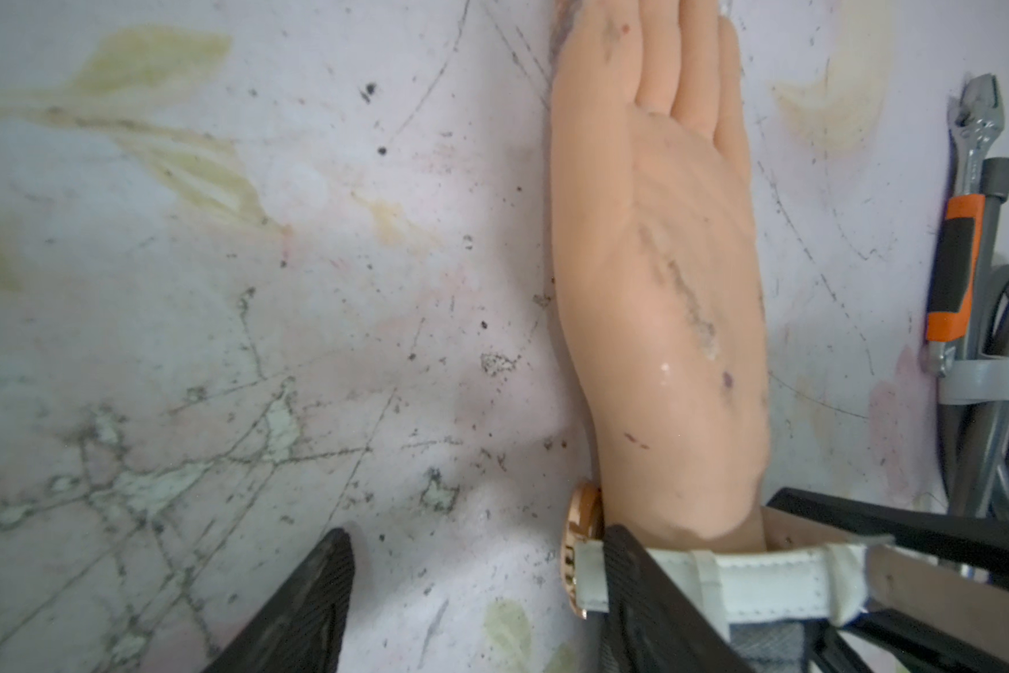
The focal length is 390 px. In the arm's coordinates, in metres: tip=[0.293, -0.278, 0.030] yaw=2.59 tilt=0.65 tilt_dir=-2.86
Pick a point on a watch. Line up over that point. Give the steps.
Watch: pixel (733, 584)
Going straight down, the gripper lands at: (453, 523)
Error right in the image ≈ 0.046 m
Error up in the image ≈ -0.002 m
Image right, in the arm's axes = (cos(yaw), sin(yaw)) = (cos(2.59), sin(2.59)) = (-0.852, 0.524)
Image up, in the arm's axes = (-sin(yaw), cos(yaw)) = (-0.524, -0.852)
Move = error right × image right + error up × image up = 0.046 × (-0.852, 0.524) + (-0.002) × (-0.524, -0.852) = (-0.038, 0.026) m
Target = tip + move = (0.293, -0.278) + (-0.038, 0.026) = (0.255, -0.252) m
Distance to move = √((-0.038)² + 0.026²) = 0.046 m
Lined up to begin with (within 0.02 m)? 0.046 ≥ 0.02, so no
